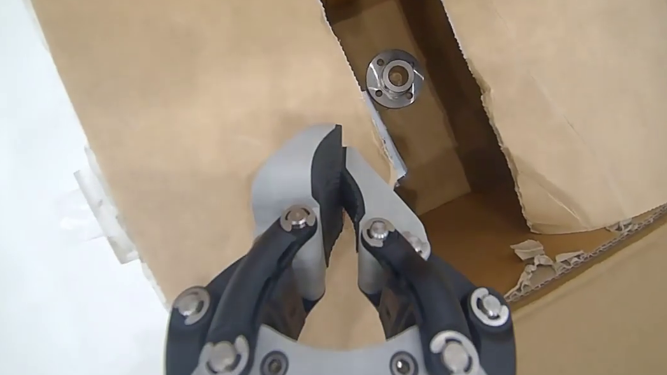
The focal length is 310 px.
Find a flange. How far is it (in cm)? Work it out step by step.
Pixel: (393, 78)
Edge pixels: (394, 49), (394, 109)
Size in pixels = 109 - 49 = 60 px
Real size ≈ 5.7 cm
Depth = focal length × real size / size in pixels = 310 × 5.7 / 60 = 29.4 cm
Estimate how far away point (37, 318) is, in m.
0.28
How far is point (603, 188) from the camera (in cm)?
15.3
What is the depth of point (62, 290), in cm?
27.7
